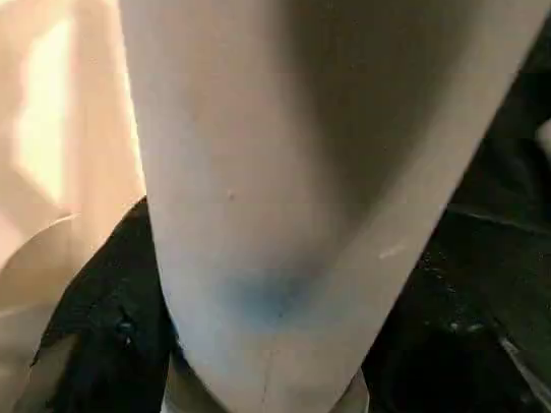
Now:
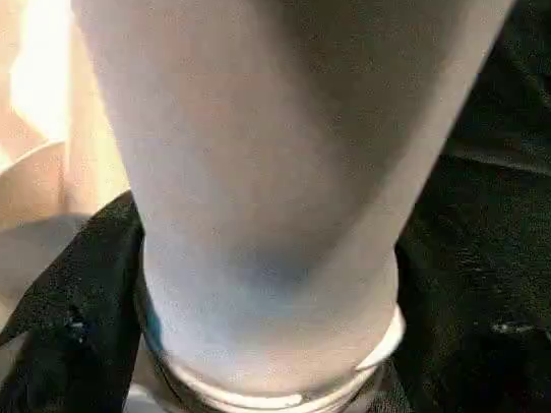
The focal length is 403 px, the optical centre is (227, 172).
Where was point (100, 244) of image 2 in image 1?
on the gripper
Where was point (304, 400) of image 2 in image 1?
out of view
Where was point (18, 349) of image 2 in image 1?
on the gripper
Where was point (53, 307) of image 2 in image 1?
on the gripper
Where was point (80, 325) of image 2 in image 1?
on the gripper
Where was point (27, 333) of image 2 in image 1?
on the gripper
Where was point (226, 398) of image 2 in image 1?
out of view
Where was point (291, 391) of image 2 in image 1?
out of view
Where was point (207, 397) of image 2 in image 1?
out of view
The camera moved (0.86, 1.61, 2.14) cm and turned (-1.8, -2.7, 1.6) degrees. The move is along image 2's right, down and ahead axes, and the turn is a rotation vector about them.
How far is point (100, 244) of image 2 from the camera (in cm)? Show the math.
Match in image 1: it moves with the camera, so can't triangulate
Depth ≈ 8.0 cm
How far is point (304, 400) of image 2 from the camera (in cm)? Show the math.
Match in image 1: out of view, so can't triangulate
Depth ≈ 7.7 cm
